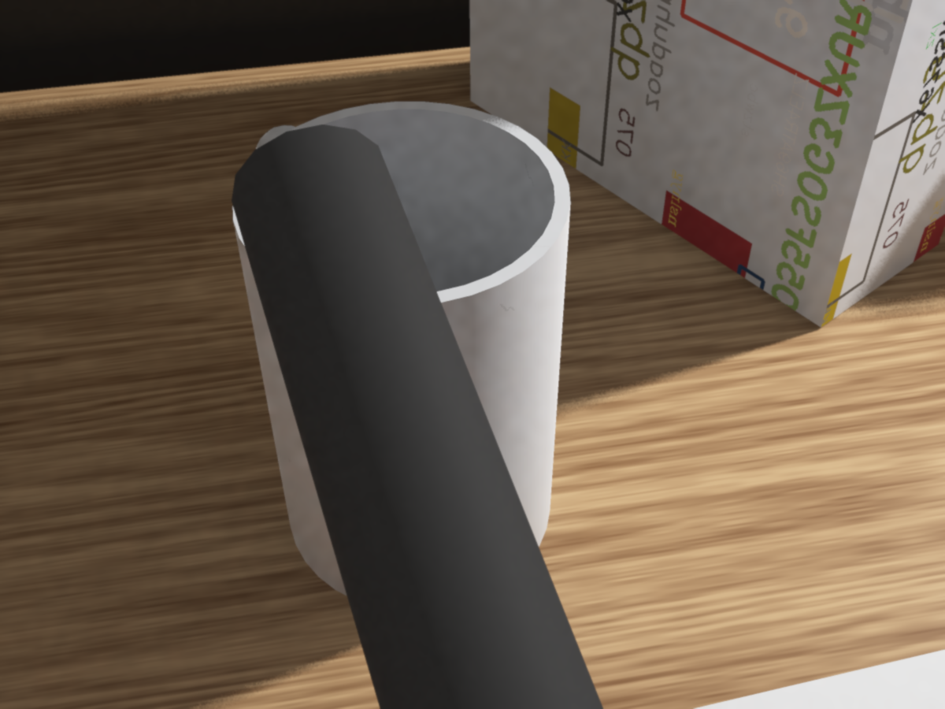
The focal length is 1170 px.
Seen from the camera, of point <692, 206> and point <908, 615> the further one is point <692, 206>.
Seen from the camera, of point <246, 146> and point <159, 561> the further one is point <246, 146>.
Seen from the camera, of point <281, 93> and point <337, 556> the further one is point <281, 93>.
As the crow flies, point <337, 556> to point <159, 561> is 168 mm.
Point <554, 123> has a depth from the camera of 395 mm.
